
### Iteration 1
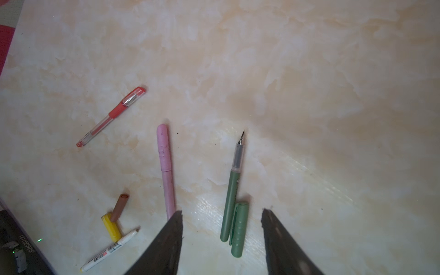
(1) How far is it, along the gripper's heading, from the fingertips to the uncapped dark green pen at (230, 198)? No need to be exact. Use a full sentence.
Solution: Ignoring sideways offset, the uncapped dark green pen at (230, 198) is ahead of the fingertips along the approach axis by 6 cm.
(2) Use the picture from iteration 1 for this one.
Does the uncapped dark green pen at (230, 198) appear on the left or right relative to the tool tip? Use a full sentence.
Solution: With the gripper as reference, the uncapped dark green pen at (230, 198) sits to the right.

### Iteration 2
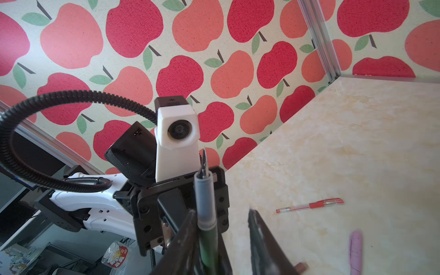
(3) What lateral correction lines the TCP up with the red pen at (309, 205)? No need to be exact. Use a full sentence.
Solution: The side offset from the fingertips to the red pen at (309, 205) works out to 21 cm right.
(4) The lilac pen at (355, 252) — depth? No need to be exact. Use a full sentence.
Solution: The lilac pen at (355, 252) is at a depth of 27 cm.
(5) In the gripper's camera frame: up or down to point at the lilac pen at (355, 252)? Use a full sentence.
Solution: In the wrist camera image, pointing straight at the lilac pen at (355, 252) requires the gripper to move down.

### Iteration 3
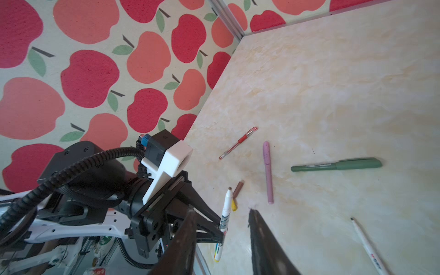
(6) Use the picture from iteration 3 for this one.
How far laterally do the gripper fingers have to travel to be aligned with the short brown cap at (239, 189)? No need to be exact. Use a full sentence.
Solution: The horizontal offset in the image from the tool tip to the short brown cap at (239, 189) is 5 cm right.
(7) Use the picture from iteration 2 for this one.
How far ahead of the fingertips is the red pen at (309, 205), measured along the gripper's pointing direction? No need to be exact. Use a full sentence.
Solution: Along where the gripper points, the separation between its tips and the red pen at (309, 205) is 19 cm.
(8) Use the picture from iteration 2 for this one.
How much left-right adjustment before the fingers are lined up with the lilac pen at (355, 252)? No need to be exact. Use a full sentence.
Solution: The side offset from the fingertips to the lilac pen at (355, 252) works out to 23 cm right.
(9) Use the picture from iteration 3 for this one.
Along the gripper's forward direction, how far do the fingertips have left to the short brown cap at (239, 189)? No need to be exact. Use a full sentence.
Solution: The forward offset of the short brown cap at (239, 189) from the gripper's fingertips along the approach axis is 23 cm.
